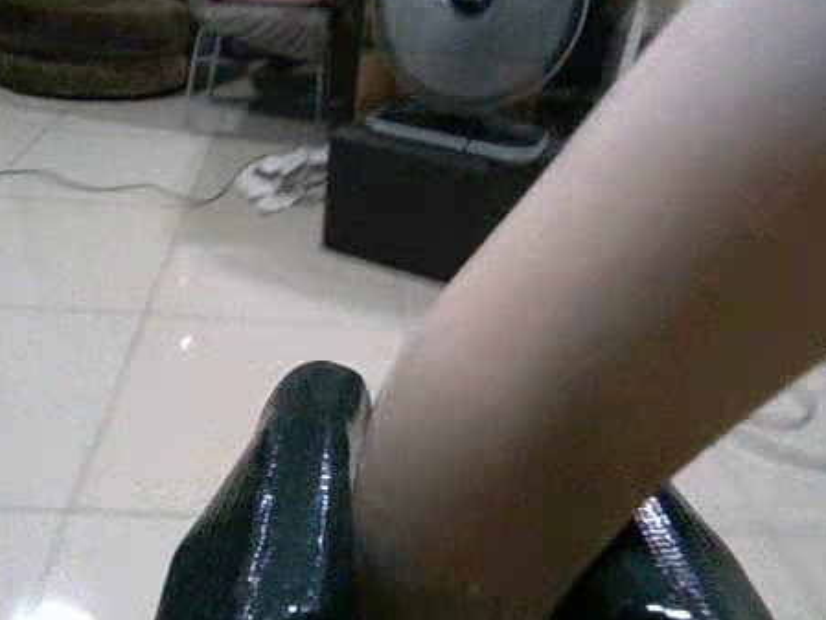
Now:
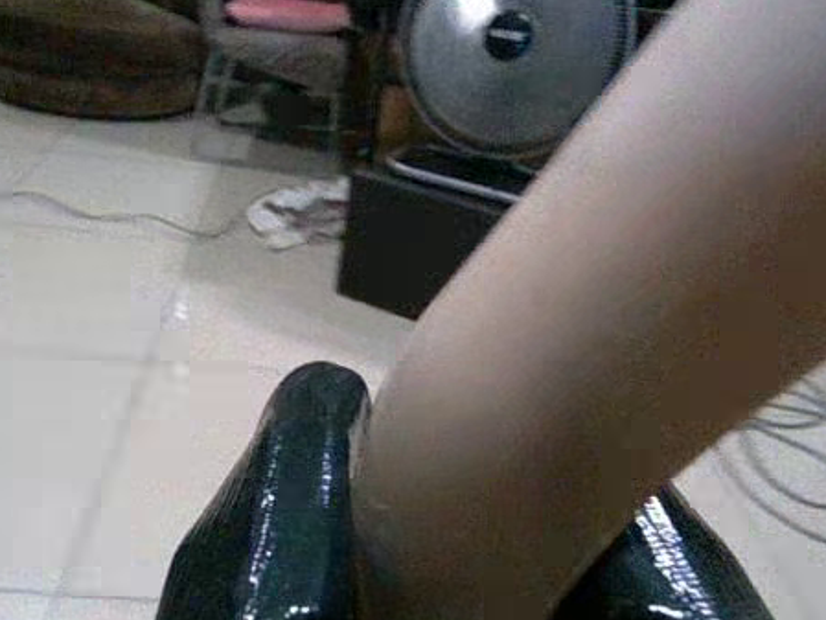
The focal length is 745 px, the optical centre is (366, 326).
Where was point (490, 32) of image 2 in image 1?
out of view
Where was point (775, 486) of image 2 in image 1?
hidden
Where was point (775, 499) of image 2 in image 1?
hidden
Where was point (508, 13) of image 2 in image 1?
out of view
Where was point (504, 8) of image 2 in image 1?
out of view
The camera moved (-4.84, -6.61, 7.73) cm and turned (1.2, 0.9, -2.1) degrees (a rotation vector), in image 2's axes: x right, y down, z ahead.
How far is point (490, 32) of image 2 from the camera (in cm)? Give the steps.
Match in image 1: out of view, so can't triangulate
Depth by eye: about 124.3 cm
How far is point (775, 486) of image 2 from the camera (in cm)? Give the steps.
Match in image 1: hidden, so can't triangulate
Depth by eye: about 117.0 cm
